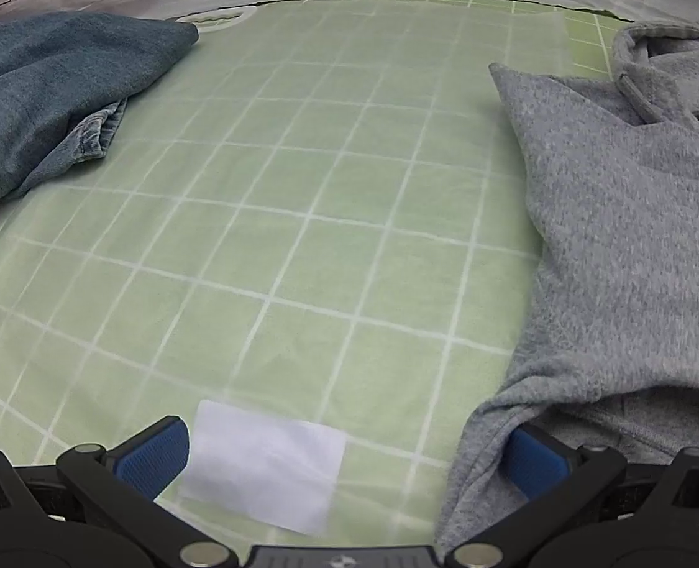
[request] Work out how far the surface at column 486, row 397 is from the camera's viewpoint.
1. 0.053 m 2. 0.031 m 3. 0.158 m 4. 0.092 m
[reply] 3.
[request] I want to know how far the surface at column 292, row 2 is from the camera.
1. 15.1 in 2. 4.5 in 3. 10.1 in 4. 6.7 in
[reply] 1.
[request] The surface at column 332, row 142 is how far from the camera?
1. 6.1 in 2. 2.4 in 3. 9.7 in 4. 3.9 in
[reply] 3.
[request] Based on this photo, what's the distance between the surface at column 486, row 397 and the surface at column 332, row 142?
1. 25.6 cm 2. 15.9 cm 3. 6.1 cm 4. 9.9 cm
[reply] 2.
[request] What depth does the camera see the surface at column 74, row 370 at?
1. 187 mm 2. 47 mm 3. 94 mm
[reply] 1.
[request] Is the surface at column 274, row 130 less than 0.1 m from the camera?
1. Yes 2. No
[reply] 2.
